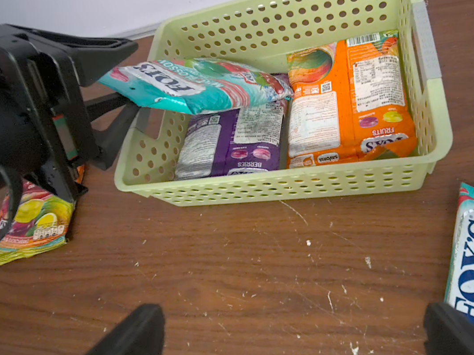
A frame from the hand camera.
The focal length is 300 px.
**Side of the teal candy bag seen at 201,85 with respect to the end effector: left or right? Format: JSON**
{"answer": "left"}

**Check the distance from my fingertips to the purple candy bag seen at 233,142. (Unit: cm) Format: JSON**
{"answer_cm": 24.4}

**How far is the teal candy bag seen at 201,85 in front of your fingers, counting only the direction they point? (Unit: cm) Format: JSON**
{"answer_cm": 24.4}

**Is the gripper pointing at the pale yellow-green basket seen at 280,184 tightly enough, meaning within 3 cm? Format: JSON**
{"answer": false}

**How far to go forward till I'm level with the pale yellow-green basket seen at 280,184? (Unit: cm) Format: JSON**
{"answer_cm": 16.3}

